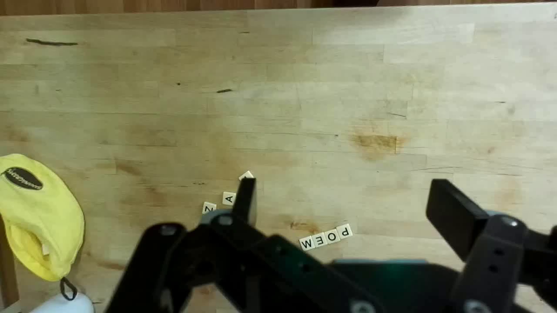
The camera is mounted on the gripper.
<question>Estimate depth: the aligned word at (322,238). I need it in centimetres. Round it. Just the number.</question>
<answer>46</answer>
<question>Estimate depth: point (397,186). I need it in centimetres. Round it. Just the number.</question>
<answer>43</answer>
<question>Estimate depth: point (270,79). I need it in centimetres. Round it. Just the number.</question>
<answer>43</answer>
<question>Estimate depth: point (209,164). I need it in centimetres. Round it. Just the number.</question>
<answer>47</answer>
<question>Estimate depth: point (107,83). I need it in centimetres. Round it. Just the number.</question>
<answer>47</answer>
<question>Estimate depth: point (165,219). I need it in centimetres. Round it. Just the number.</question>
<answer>49</answer>
